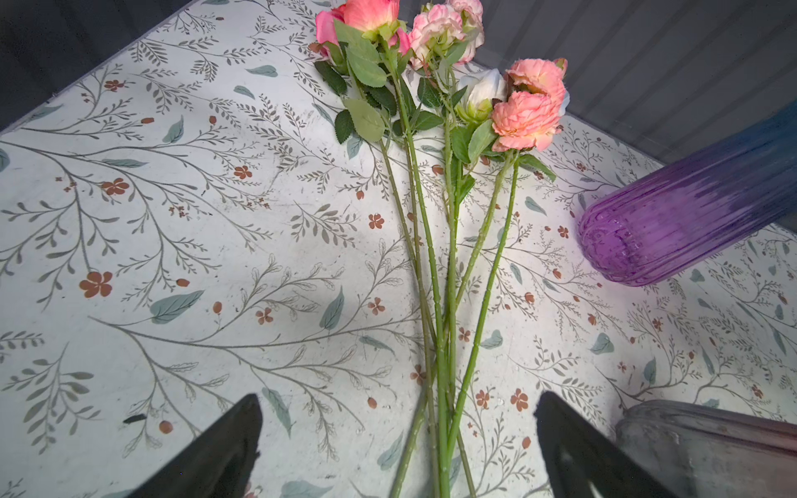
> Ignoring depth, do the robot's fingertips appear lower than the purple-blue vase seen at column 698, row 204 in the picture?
Yes.
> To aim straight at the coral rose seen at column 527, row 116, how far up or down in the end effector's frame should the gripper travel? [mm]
73 mm up.
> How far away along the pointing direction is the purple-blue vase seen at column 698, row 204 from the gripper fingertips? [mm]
169 mm.
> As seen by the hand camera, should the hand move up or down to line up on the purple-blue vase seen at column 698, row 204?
Up.
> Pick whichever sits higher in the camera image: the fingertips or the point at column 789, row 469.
The fingertips.
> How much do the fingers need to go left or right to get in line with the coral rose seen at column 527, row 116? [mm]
135 mm right.
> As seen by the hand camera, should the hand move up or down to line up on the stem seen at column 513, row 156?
Up.
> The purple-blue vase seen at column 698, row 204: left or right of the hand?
Right.
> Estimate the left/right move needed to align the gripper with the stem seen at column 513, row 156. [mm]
140 mm right.
